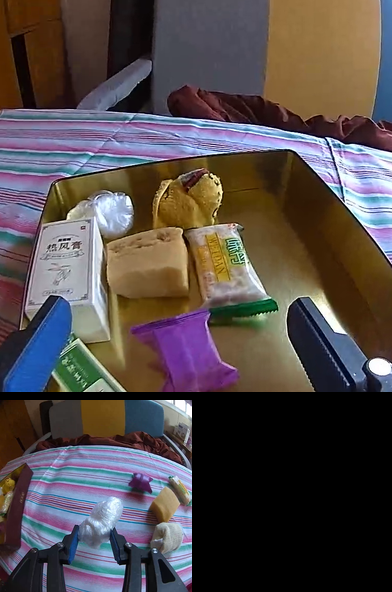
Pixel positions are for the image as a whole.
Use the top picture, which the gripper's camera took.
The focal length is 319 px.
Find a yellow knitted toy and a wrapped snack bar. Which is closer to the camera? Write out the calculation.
Yellow knitted toy: pixel (188, 195), depth ≈ 31.1 cm
Wrapped snack bar: pixel (226, 268), depth ≈ 25.8 cm
Depths: 25.8 < 31.1
Closer: wrapped snack bar
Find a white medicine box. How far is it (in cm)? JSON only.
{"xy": [66, 268], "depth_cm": 22.7}
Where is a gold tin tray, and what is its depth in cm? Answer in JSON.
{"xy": [361, 243], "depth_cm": 24.7}
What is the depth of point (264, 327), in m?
0.240
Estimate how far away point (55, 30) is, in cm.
115.0
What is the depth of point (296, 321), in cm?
10.4
